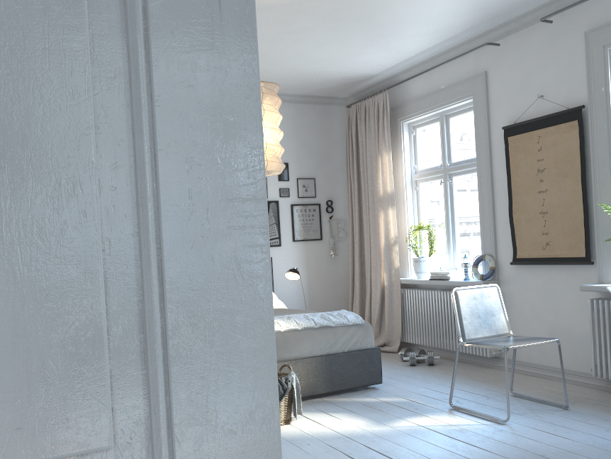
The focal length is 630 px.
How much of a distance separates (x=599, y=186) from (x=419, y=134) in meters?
2.32

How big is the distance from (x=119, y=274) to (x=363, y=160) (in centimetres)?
627

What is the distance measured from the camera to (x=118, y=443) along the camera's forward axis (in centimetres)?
63

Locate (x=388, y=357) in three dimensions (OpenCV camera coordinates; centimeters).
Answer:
(82, 126, 617)

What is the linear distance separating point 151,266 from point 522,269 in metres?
4.88

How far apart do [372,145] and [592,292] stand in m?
2.79

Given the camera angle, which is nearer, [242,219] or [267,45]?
[242,219]

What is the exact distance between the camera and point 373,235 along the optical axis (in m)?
6.61

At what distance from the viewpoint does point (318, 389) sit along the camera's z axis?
460 centimetres

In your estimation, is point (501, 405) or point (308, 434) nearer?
point (308, 434)

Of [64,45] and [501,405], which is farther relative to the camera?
[501,405]

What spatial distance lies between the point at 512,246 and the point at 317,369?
1.95m

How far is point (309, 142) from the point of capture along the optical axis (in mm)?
7160

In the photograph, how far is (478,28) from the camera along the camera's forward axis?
5179 mm

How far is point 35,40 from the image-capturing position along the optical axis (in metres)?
0.61

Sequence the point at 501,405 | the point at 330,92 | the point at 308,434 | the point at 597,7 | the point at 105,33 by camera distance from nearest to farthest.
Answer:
the point at 105,33, the point at 308,434, the point at 501,405, the point at 597,7, the point at 330,92

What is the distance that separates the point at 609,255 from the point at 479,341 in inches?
45.4

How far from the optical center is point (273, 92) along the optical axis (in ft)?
12.4

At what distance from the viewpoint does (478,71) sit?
550 cm

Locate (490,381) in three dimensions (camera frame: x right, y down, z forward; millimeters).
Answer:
(1442, 1185, 4878)

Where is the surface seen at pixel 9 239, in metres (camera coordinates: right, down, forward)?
(-0.28, 0.01, 0.59)

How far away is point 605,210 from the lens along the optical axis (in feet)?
13.8

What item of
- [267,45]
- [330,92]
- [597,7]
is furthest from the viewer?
[330,92]
